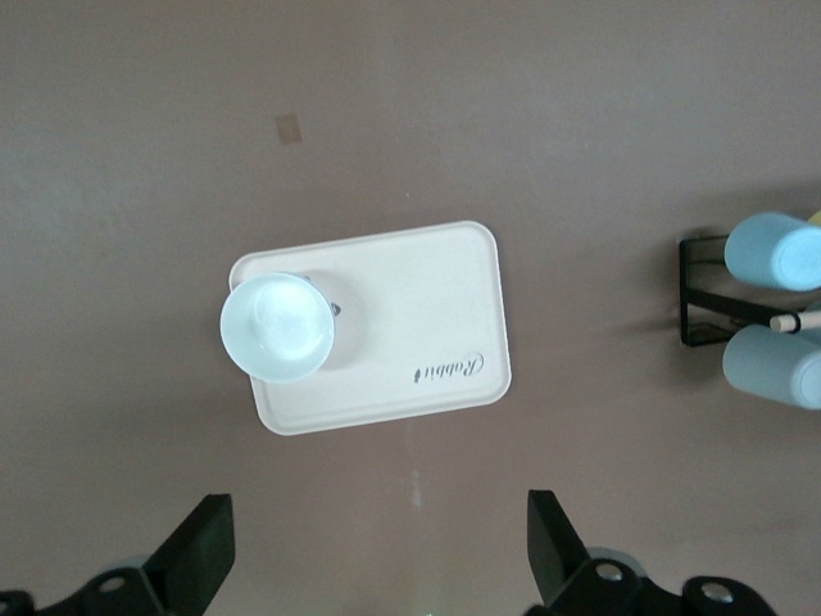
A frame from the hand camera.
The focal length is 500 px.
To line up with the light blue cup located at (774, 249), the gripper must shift right.
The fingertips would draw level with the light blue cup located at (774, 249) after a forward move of 28.4 cm.
